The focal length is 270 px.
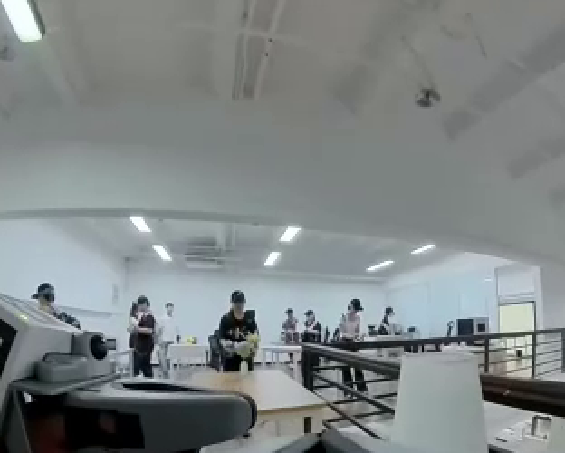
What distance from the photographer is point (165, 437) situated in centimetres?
10.5

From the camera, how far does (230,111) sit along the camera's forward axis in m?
2.868

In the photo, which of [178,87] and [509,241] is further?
[509,241]

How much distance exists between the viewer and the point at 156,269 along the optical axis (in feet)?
20.035

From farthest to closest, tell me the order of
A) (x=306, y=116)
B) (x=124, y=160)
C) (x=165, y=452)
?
(x=306, y=116) → (x=124, y=160) → (x=165, y=452)

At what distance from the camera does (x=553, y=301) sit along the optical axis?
3557mm

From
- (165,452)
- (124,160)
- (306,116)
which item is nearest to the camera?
(165,452)

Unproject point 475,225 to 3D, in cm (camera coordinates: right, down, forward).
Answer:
(260.1, -13.4, 323.7)

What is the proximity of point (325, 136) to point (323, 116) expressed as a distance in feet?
0.812

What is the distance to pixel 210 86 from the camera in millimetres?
2744

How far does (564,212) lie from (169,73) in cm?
660.0

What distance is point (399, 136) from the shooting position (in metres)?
3.223

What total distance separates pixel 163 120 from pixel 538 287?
619.0cm

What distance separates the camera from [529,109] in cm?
251.4

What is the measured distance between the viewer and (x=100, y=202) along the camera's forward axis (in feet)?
8.017

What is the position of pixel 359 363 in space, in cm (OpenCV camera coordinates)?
(41.2, 73.1, 130.4)

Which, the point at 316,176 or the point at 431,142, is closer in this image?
the point at 316,176

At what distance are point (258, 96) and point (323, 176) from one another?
1.053 m

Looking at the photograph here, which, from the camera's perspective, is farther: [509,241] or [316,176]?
[509,241]

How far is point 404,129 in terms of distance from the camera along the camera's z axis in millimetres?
3266

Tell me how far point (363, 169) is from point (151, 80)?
2.382 meters

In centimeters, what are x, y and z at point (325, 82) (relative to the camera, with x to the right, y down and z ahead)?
(40.2, -151.0, 280.1)

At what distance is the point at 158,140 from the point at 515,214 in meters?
4.880
